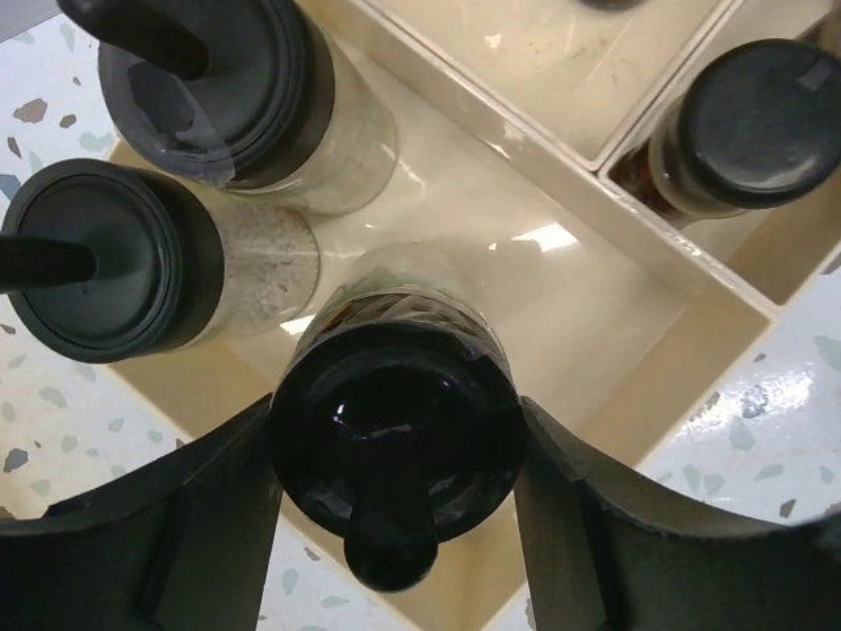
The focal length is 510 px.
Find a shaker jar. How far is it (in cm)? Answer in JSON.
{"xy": [749, 141], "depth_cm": 12.5}
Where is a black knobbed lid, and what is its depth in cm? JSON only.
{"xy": [112, 263], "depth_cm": 14.8}
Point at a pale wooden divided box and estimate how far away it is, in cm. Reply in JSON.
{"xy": [620, 314], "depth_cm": 23.5}
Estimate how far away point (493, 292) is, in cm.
24.3
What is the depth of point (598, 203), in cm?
18.4
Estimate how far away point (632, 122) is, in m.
0.16
